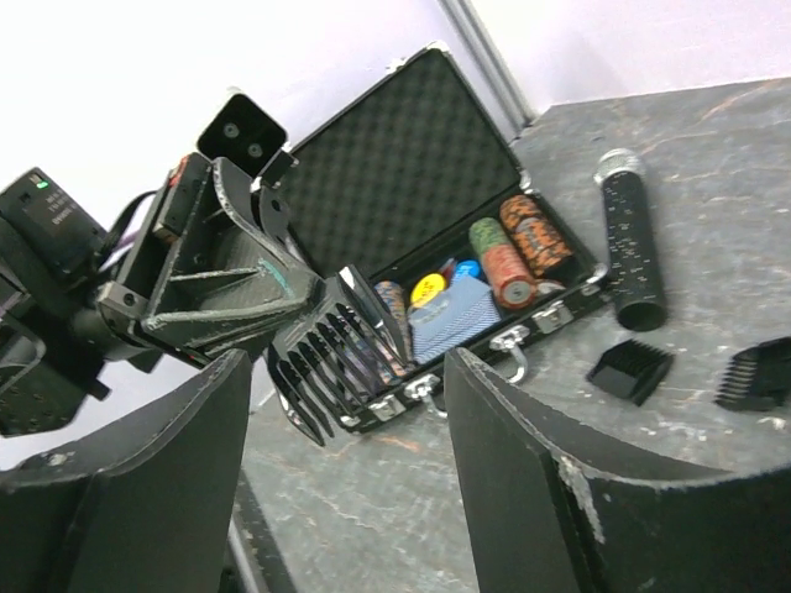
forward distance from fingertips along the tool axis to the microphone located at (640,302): 18 cm
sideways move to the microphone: 23 cm right
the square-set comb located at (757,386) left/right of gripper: right
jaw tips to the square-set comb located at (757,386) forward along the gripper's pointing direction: 9 cm
